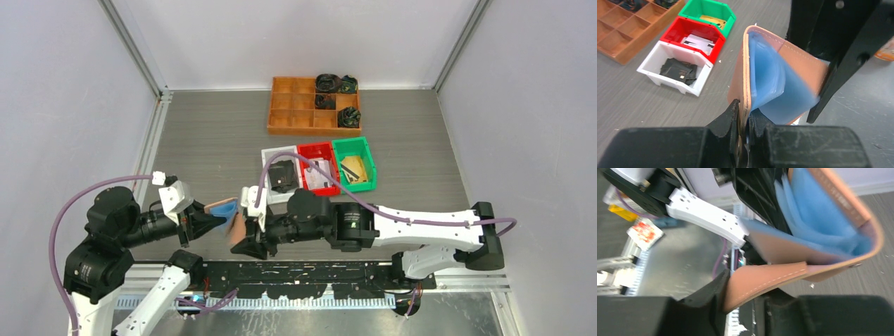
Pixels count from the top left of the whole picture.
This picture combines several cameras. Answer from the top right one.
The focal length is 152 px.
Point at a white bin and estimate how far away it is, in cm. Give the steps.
Location: (672, 81)
Opposite edges: (646, 57), (707, 78)
Size in pixels = √((707 − 646)² + (78 − 57)²) = 65 px
Real size ≈ 18.6 cm
Distance from the camera = focal length × real size ÷ size in pixels = 152 × 18.6 ÷ 65 = 43.5 cm
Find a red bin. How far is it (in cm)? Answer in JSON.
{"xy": [676, 29], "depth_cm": 52.6}
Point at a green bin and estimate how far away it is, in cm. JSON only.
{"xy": [728, 26], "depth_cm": 57.5}
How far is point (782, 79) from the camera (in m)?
0.113
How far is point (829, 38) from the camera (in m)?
0.129
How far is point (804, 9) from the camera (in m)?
0.110
